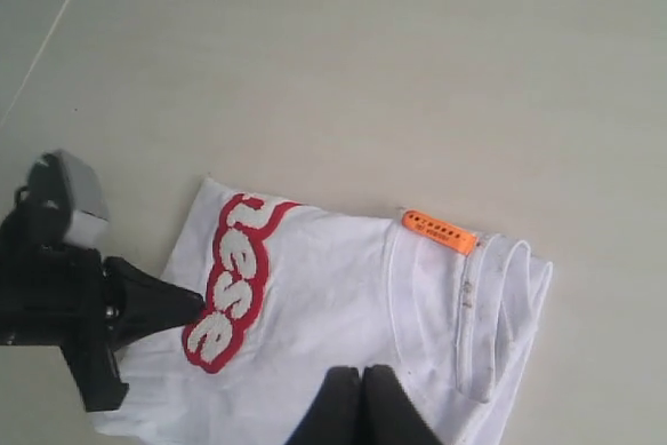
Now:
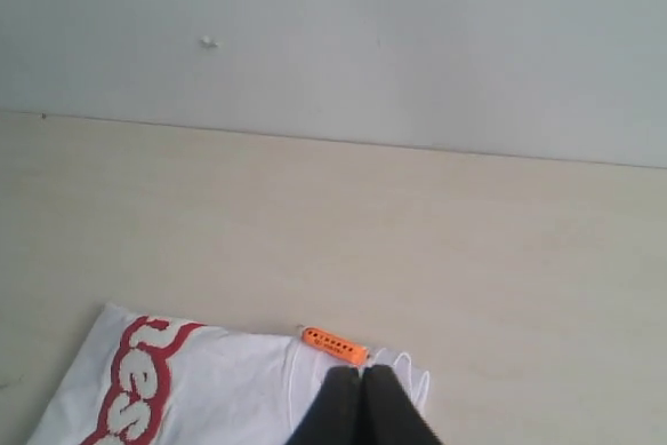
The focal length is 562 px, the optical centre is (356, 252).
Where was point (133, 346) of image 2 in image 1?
[230, 225]
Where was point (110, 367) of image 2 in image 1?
[211, 245]
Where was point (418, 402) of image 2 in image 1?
[536, 298]
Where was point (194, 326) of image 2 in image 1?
[289, 206]
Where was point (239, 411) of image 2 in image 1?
[337, 296]
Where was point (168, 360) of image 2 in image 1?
[265, 242]
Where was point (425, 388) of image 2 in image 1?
[546, 281]
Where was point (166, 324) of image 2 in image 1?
[260, 203]
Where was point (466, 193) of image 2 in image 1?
[615, 35]
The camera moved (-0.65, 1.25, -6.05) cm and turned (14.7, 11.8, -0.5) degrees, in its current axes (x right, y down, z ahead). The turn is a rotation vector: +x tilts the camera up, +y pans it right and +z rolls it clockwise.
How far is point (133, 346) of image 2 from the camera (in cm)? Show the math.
Match in image 1: (230, 225)
Lens distortion: small
Without the rotation = (230, 225) rotated by (-14.7, -11.8, 0.5) degrees = (95, 373)
Parallax in x = 95 - 133 = -38 px
Pixels from centre = 95 - 356 = -261 px
Depth = (focal length * move right - pixels from centre * move ahead) / parallax = (562 * (-0.65) - (-261) * (-6.05)) / (-38) = (-365.3 - 1579.05) / (-38) = -1944.35 / (-38) = 51.2 cm
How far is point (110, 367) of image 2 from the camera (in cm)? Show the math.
Match in image 1: (211, 245)
Lens distortion: small
Without the rotation = (211, 245) rotated by (-14.7, -11.8, 0.5) degrees = (70, 396)
Parallax in x = 70 - 110 = -40 px
Pixels from centre = 70 - 356 = -286 px
Depth = (focal length * move right - pixels from centre * move ahead) / parallax = (562 * (-0.65) - (-286) * (-6.05)) / (-40) = (-365.3 - 1730.3) / (-40) = -2095.6 / (-40) = 52.4 cm
